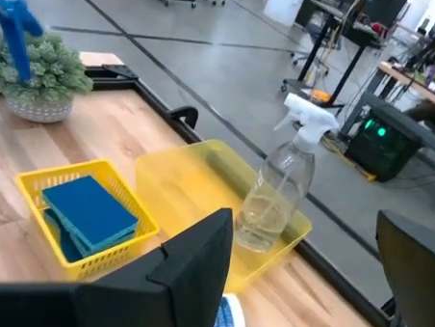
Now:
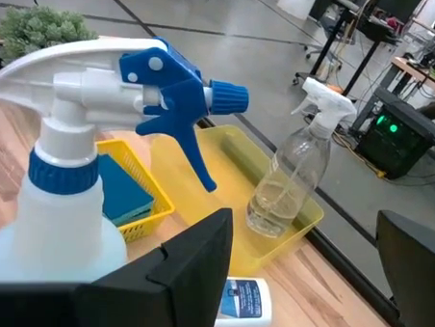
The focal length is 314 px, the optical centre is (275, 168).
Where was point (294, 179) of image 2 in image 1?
[281, 192]
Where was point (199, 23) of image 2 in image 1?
[185, 33]
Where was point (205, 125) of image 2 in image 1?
[191, 140]
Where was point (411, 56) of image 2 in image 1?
[396, 60]
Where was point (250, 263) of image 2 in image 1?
[239, 279]
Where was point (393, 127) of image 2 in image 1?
[381, 131]
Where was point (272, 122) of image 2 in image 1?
[261, 130]
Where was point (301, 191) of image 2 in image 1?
[288, 204]
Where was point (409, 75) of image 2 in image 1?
[395, 79]
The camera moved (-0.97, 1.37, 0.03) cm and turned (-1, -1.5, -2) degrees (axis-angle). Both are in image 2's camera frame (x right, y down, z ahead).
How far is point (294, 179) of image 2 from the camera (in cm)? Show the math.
Match in image 1: (281, 192)
Lens distortion: small
With the camera's turn undone = (281, 192) rotated by (1, 1.5, 2) degrees = (288, 187)
Parallax in y = 187 - 179 = 8 px, too small to triangulate
Estimated depth: about 45.9 cm
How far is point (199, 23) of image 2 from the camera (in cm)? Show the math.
Match in image 1: (185, 33)
Lens distortion: small
With the camera's turn undone = (185, 33) rotated by (1, 1.5, 2) degrees = (198, 24)
Parallax in x = 198 - 199 = -1 px, too small to triangulate
Estimated depth: about 394.5 cm
